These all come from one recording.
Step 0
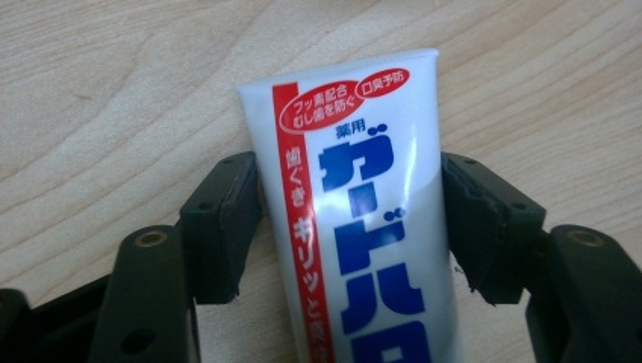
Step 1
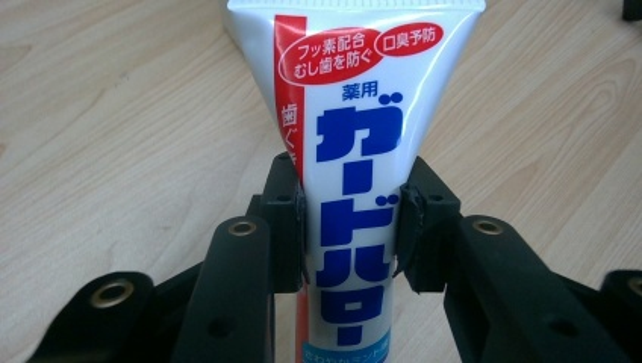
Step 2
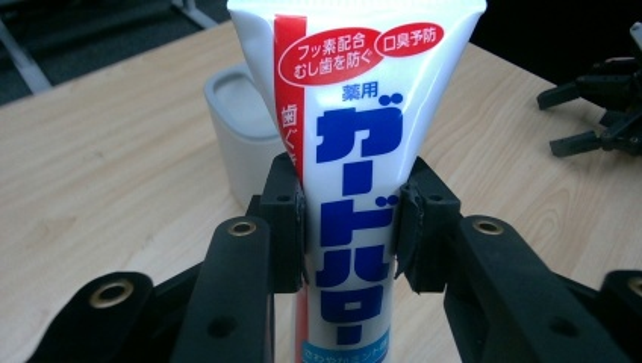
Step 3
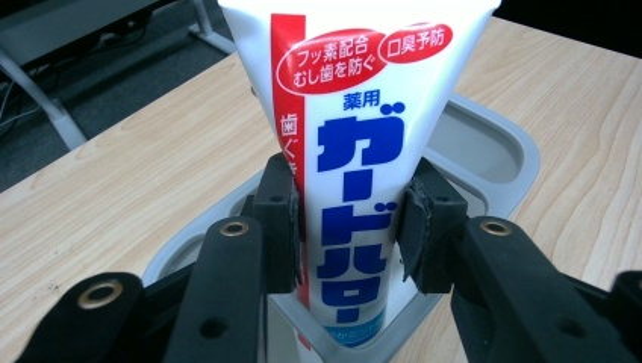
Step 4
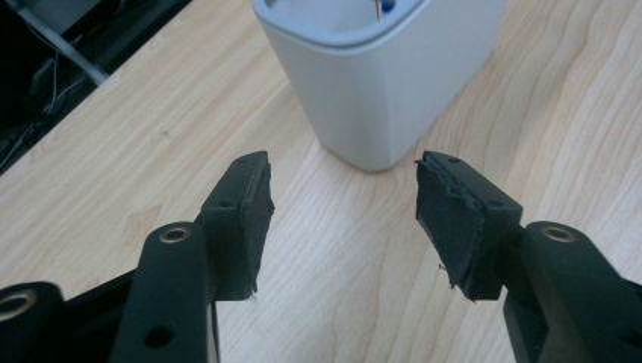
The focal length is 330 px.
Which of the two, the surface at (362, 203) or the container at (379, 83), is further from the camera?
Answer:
surface at (362, 203)
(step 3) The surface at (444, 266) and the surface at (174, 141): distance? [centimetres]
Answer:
28.6
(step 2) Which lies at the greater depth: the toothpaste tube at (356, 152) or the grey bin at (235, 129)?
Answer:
grey bin
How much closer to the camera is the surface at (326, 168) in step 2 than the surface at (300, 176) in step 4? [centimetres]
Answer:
15.0
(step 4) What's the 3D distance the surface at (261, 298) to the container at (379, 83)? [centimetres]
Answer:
14.5
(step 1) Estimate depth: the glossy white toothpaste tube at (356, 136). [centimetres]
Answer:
8.3
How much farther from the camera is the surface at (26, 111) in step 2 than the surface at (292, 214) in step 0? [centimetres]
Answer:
26.3
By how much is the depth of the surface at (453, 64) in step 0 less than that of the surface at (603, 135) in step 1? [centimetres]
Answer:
13.2
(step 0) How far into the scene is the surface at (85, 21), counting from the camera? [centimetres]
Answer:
10.8
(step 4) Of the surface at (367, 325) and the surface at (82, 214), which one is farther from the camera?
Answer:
surface at (82, 214)
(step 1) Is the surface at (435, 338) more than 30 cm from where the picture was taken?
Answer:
No.
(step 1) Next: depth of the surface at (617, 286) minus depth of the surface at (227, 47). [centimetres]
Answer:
-18.2
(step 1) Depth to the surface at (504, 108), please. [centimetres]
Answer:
24.7
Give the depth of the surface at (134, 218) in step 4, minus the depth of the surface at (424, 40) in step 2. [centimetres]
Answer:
18.1
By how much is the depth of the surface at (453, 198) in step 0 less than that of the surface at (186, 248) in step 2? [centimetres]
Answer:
18.6
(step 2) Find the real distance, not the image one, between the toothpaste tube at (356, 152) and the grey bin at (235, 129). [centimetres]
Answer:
13.6
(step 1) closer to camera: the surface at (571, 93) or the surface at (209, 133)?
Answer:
surface at (209, 133)
